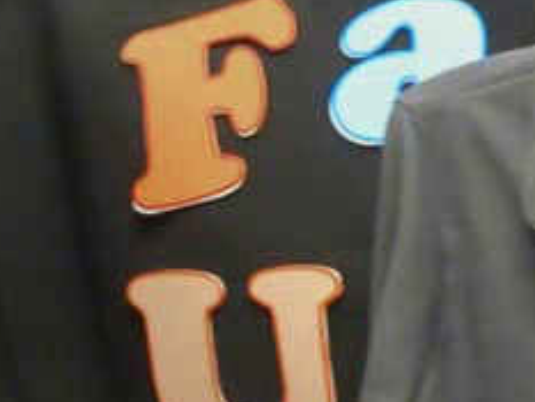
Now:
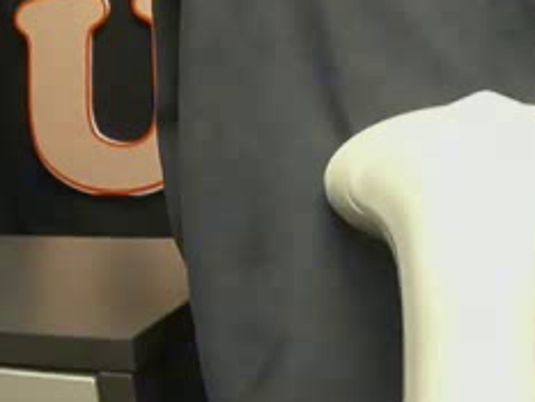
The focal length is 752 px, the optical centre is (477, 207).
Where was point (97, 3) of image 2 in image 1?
[211, 285]
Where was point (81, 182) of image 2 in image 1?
out of view
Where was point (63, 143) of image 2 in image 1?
out of view
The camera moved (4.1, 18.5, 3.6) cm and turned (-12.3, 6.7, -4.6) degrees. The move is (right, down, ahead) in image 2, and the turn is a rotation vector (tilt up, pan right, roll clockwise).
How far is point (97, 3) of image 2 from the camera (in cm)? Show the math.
In image 1: (211, 285)
Lens distortion: too large to triangulate
Estimated depth ≈ 89.0 cm
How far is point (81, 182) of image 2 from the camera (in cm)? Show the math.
In image 1: out of view, so can't triangulate
Estimated depth ≈ 91.9 cm
